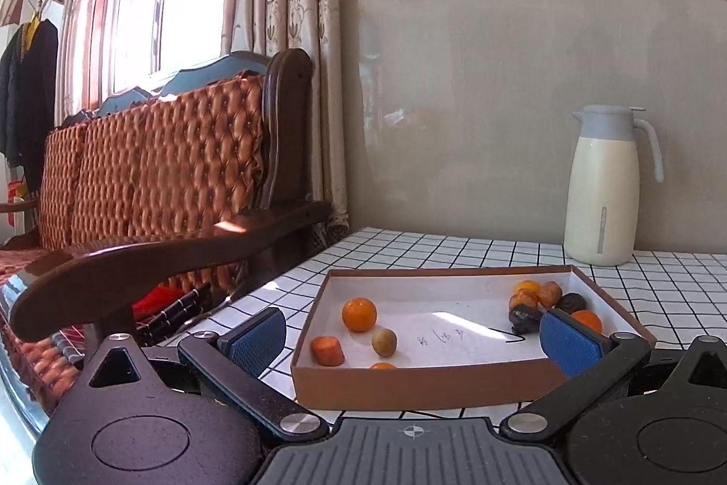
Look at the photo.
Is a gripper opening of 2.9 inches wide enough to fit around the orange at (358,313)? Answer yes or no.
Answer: Yes
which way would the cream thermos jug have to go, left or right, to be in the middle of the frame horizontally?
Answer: left
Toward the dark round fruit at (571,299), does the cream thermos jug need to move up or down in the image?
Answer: down
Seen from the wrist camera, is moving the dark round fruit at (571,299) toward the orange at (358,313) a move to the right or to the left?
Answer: left
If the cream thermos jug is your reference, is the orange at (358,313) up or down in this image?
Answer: down
